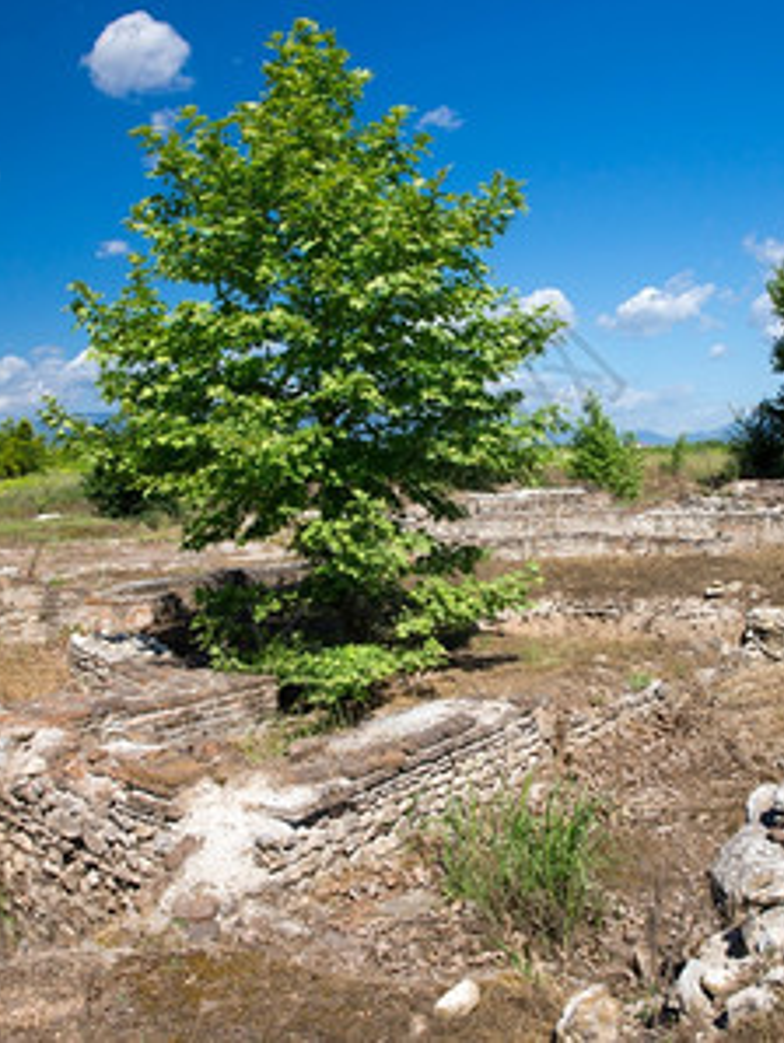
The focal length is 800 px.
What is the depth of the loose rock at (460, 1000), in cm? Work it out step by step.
Edge pixels: (436, 1015), (479, 983)
Actual span ≈ 27.8 cm
Apparent span = √((479 − 436)² + (1015 − 983)²) = 54 px
Depth = focal length × actual span / apparent span = 800 × 27.8 / 54 = 411.9 cm
